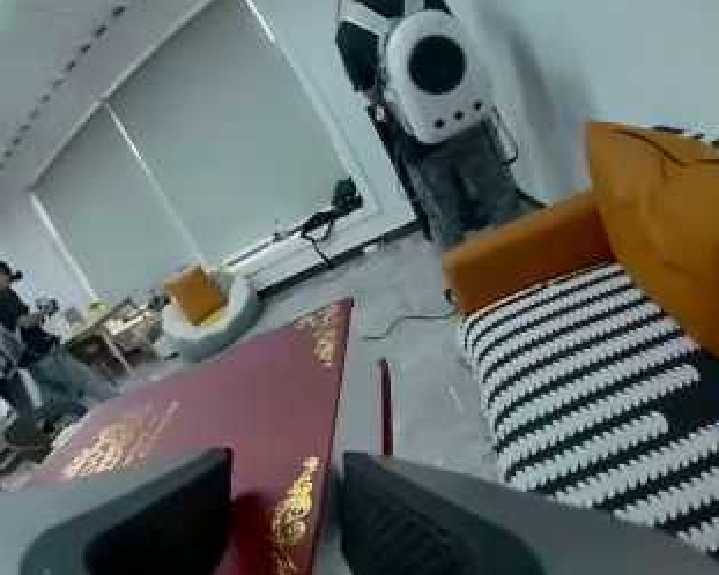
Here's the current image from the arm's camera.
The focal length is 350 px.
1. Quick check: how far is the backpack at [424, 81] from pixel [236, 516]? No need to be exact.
119 centimeters
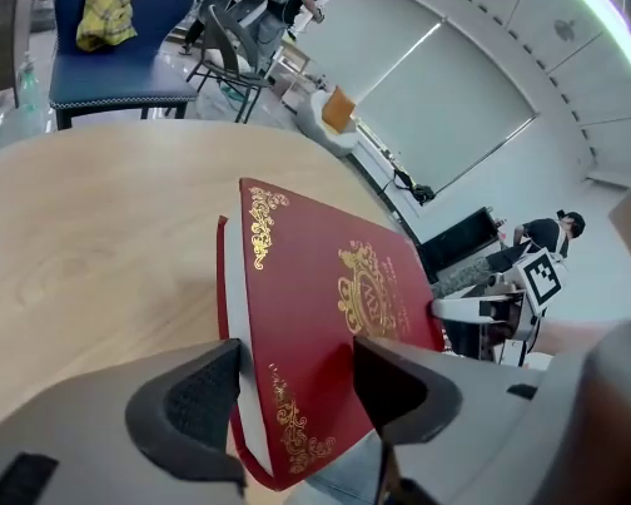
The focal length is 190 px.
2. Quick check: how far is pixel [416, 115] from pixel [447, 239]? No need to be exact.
171 centimeters
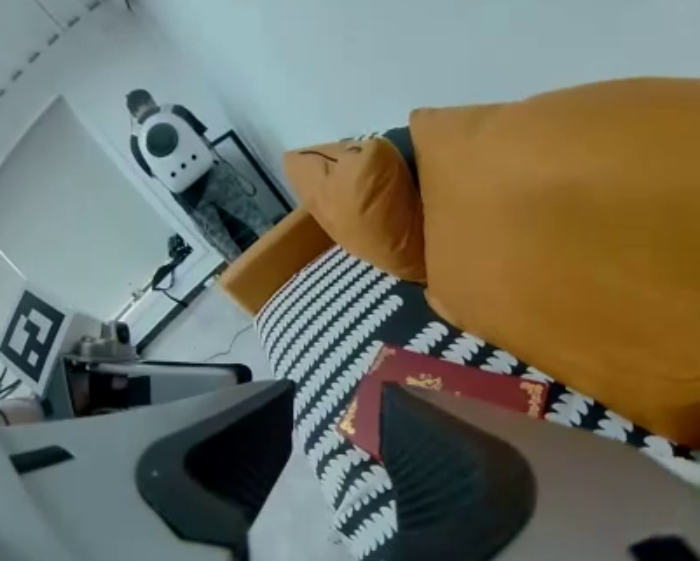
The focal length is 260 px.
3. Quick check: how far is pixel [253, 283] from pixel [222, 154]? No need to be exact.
172 centimeters
